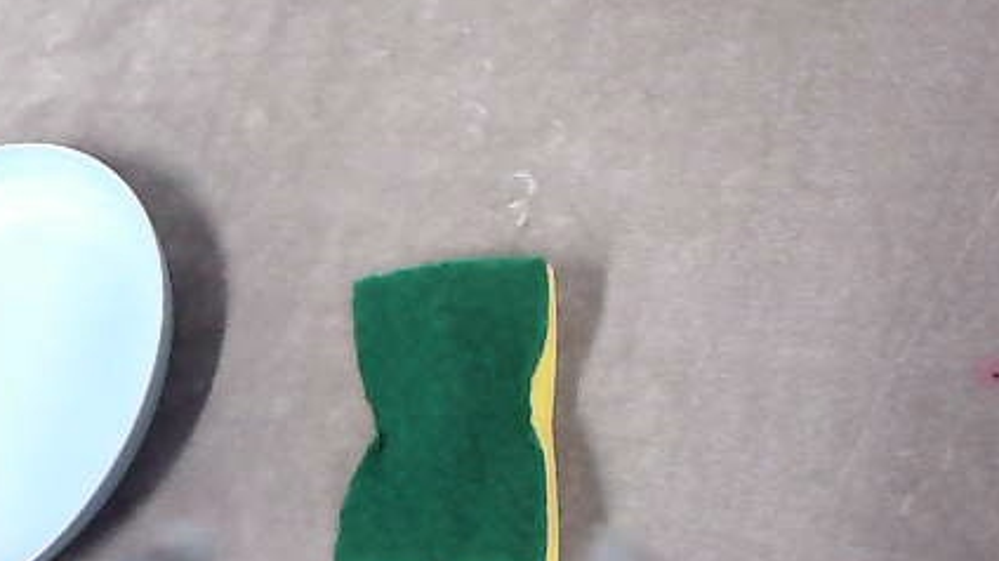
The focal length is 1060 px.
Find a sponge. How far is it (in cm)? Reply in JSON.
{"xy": [453, 505], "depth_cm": 30.9}
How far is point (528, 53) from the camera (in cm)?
39.8
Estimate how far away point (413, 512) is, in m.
0.31
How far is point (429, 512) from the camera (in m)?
0.31
